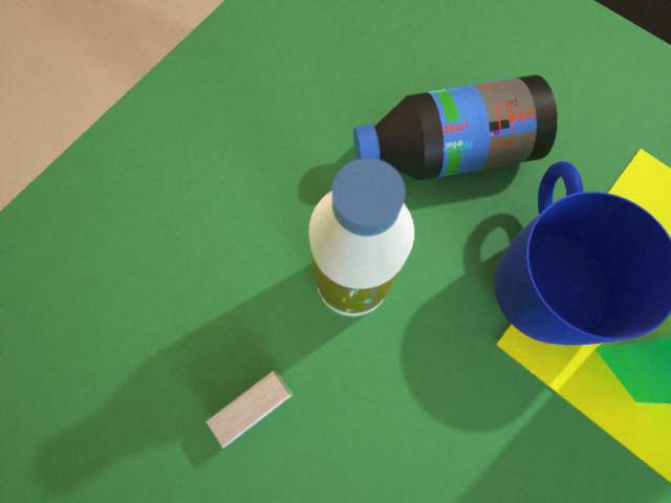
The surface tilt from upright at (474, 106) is 89°.
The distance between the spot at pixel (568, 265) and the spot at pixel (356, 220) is 22.9 centimeters.
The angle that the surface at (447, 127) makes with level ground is 21°.
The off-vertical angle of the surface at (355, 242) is 23°.
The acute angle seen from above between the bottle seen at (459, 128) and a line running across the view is 11°.
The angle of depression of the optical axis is 74°.
